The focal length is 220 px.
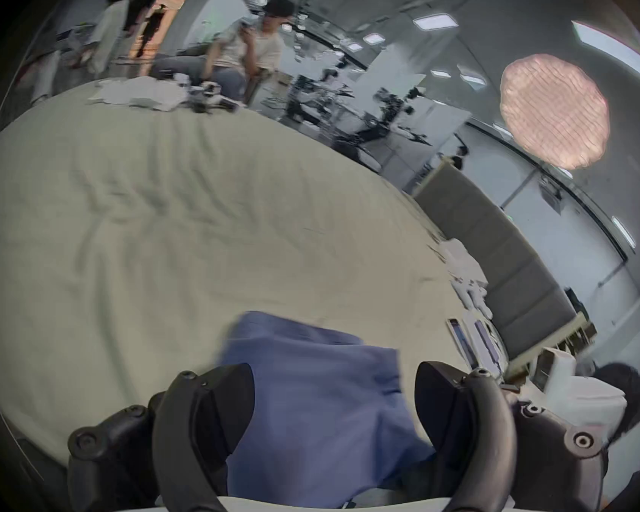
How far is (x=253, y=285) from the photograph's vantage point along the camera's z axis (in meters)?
0.248

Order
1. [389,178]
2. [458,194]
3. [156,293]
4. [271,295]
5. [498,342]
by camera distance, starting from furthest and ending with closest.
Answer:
[389,178], [458,194], [498,342], [271,295], [156,293]

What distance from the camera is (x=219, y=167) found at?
374 millimetres

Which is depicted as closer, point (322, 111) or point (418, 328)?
point (418, 328)

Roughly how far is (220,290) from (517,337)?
1.051 meters

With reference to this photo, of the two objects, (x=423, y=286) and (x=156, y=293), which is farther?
(x=423, y=286)

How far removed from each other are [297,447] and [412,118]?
4.278 meters

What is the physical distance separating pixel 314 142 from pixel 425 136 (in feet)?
7.407

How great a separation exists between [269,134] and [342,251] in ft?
1.842

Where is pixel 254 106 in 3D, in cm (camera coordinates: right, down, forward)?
(-119.0, -262.8, 310.1)

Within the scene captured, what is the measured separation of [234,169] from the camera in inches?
15.63

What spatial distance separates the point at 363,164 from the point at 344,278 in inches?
100.86

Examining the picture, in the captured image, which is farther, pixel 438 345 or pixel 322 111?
pixel 322 111

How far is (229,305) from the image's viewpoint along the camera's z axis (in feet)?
0.698

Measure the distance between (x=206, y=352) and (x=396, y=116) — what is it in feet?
9.643

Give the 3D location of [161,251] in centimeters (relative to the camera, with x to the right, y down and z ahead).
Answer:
(-18.0, -0.7, 20.4)

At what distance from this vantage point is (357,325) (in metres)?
0.299

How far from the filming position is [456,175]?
1.047m

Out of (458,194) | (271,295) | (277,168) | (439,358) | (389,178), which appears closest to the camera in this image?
(271,295)

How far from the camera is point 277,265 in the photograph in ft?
0.961

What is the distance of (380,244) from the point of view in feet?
1.726

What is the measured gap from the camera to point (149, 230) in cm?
20.9

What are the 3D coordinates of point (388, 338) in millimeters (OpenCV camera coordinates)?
(108, 131, 313)
